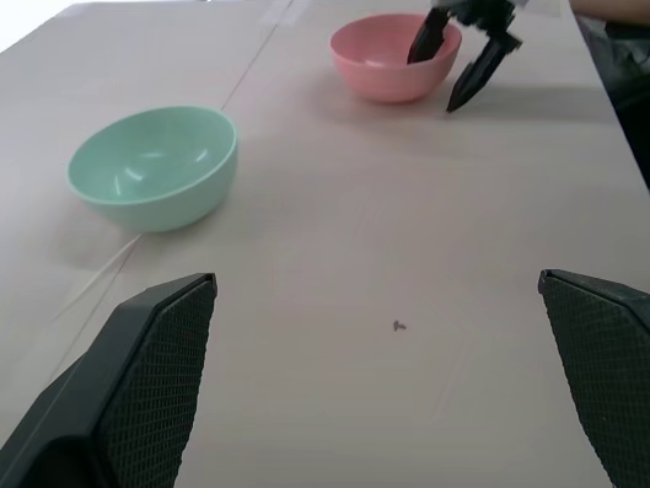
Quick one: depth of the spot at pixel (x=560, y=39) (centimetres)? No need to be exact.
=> Approx. 54 cm
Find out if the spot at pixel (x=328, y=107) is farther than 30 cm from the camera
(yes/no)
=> Yes
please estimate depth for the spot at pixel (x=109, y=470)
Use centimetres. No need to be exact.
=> Approx. 6 cm
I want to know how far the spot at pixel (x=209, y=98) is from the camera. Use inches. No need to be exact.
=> Approx. 21 in
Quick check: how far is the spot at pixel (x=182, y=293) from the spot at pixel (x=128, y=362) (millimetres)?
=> Approx. 23 mm
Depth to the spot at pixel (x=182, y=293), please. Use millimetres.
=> Approx. 87 mm
